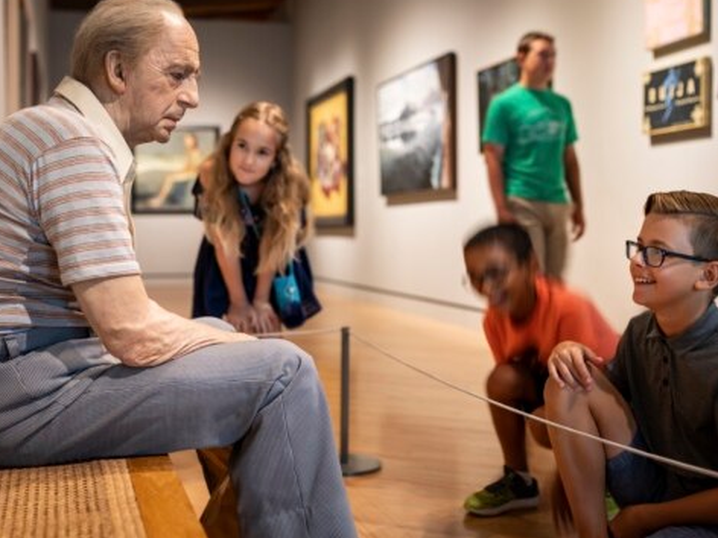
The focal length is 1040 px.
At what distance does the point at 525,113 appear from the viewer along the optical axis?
4028 mm

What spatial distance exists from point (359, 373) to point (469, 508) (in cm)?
245

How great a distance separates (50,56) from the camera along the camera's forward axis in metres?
11.9

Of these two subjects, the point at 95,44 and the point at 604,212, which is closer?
the point at 95,44

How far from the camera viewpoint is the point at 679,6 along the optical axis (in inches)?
185

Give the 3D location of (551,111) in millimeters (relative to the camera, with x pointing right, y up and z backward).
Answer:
(757, 620, -4101)

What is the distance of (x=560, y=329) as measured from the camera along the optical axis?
237cm

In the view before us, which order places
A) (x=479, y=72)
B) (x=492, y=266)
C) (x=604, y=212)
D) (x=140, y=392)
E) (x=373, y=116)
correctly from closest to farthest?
(x=140, y=392) → (x=492, y=266) → (x=604, y=212) → (x=479, y=72) → (x=373, y=116)

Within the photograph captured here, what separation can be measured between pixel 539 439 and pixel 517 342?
0.25 m

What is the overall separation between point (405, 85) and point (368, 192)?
1506 mm

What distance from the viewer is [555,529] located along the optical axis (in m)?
2.32

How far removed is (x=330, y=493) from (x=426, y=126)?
22.2 ft

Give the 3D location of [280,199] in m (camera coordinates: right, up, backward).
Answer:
(-0.23, 0.21, -3.13)

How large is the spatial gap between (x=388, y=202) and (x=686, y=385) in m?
7.76

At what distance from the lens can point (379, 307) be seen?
9.45 m

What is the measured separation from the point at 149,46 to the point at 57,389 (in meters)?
0.61

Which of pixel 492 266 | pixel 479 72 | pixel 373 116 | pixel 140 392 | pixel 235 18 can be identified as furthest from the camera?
pixel 235 18

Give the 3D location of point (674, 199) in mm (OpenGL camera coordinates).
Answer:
(493, 108, -1627)

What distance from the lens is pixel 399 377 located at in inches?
195

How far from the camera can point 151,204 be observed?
9.82 m

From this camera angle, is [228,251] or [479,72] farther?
[479,72]

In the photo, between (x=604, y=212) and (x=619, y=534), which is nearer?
(x=619, y=534)

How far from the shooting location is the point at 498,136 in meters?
3.87
